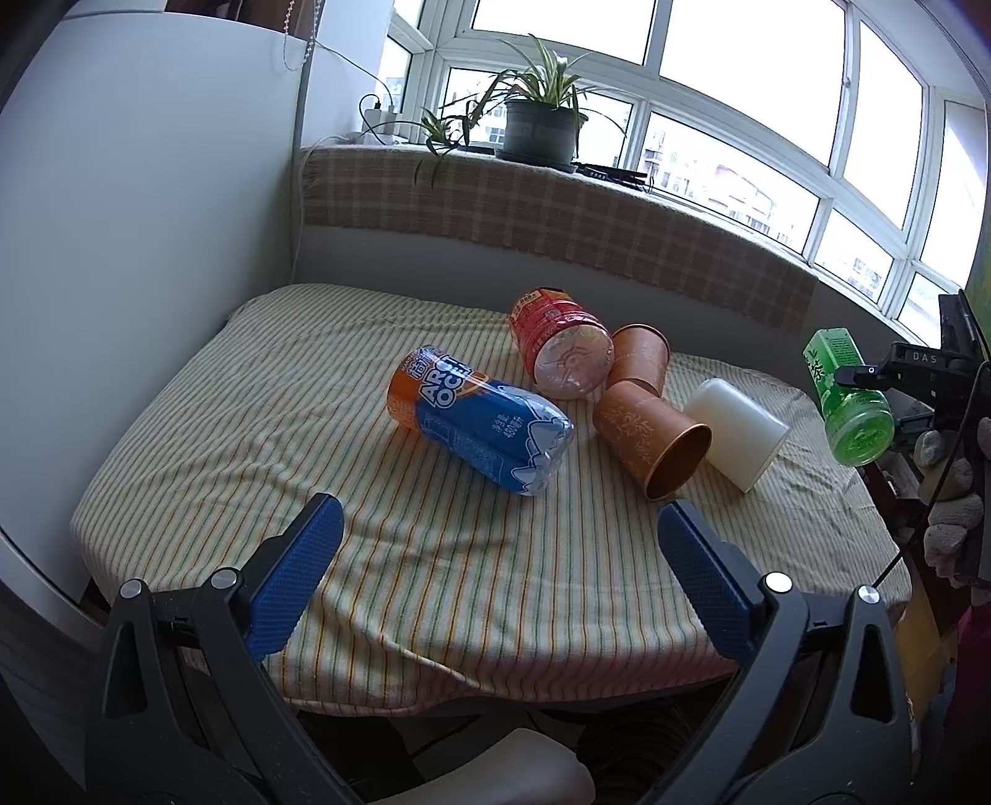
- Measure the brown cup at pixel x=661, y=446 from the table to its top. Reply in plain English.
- Its top is 0.066 m up.
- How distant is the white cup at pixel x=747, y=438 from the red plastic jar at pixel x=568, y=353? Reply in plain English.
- About 0.176 m, straight-line.
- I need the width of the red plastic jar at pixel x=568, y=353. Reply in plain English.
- About 0.075 m across.
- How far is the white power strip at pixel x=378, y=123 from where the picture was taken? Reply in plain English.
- The camera is 0.592 m from the white power strip at pixel x=378, y=123.
